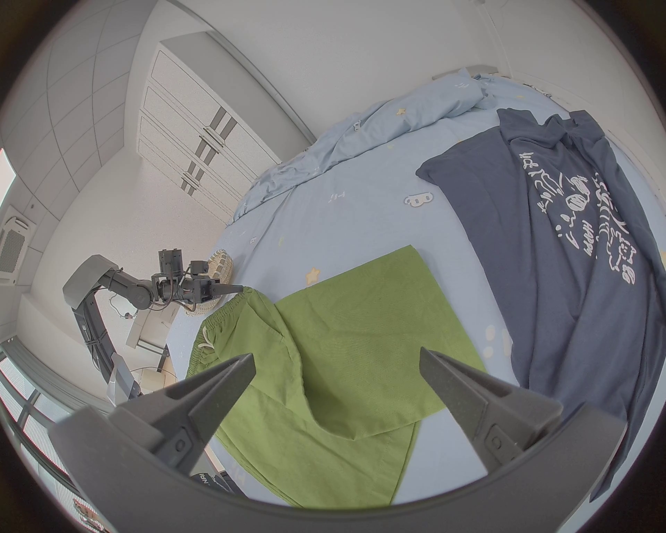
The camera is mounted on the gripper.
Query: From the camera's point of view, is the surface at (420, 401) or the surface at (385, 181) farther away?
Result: Given the surface at (385, 181) and the surface at (420, 401), the farther one from the lens is the surface at (385, 181).
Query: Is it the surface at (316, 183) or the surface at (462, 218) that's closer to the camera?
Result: Checking the surface at (316, 183) against the surface at (462, 218), the one with less depth is the surface at (462, 218).
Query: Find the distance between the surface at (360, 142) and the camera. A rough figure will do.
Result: The camera is separated from the surface at (360, 142) by 528 mm.
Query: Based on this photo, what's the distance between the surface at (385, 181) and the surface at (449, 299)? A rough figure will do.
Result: Taking depth into account, the surface at (385, 181) and the surface at (449, 299) are 297 mm apart.
